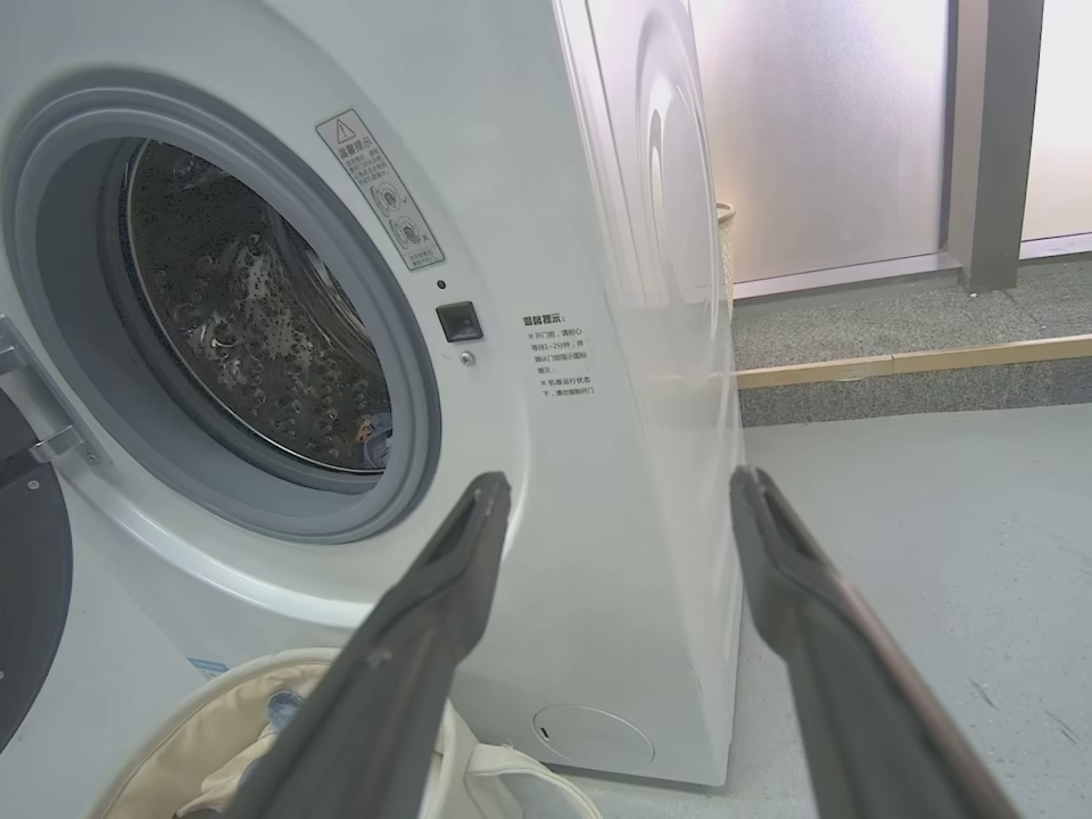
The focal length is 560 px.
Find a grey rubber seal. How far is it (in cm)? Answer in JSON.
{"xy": [108, 109], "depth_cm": 30.3}
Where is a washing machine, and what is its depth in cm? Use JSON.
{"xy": [377, 237], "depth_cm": 30.8}
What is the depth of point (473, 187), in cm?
26.2
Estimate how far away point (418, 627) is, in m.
0.073
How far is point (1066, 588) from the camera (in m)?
0.628
